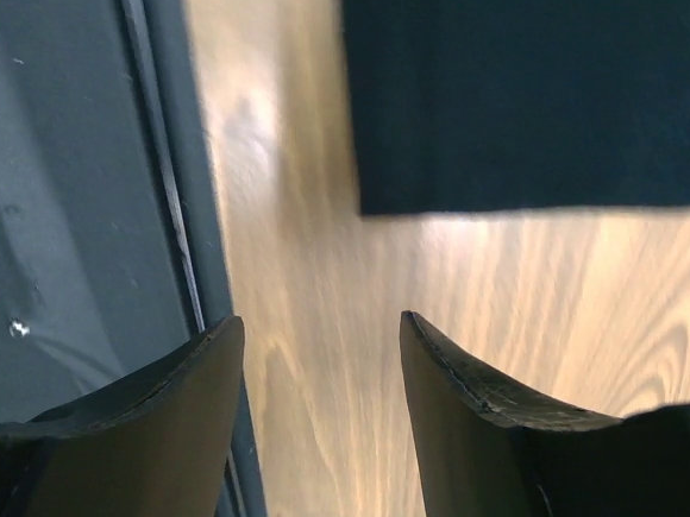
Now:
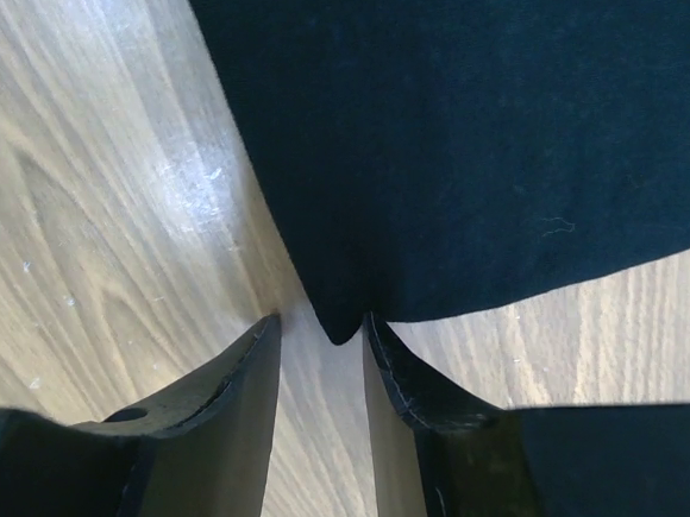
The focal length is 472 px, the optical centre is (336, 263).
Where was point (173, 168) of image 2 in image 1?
out of view
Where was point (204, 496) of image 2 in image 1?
on the gripper
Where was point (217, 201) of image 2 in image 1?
out of view
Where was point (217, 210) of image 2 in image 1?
out of view
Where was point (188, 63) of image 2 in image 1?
out of view
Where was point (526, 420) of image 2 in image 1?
on the gripper
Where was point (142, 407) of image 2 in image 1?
on the gripper
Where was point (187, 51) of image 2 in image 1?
out of view
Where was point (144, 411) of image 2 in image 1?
on the gripper
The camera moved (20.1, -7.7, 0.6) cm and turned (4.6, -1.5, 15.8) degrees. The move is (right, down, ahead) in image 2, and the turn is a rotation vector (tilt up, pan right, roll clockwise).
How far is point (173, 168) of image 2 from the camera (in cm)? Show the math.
In image 1: out of view, so can't triangulate
Depth ≈ 12.7 cm
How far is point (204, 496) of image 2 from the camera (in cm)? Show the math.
In image 1: it moves with the camera, so can't triangulate
Depth ≈ 6.6 cm
